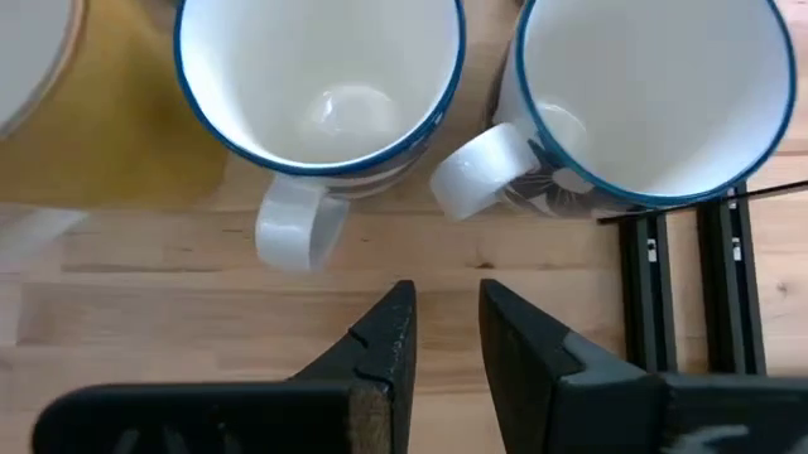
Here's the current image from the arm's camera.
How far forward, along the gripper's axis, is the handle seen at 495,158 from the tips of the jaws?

2.6cm more.

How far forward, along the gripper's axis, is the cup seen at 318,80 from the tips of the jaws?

11.0cm more.

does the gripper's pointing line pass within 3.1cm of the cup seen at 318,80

Nope.

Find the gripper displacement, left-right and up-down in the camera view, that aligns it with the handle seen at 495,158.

I'd say 1.4cm to the right and 3.2cm up.

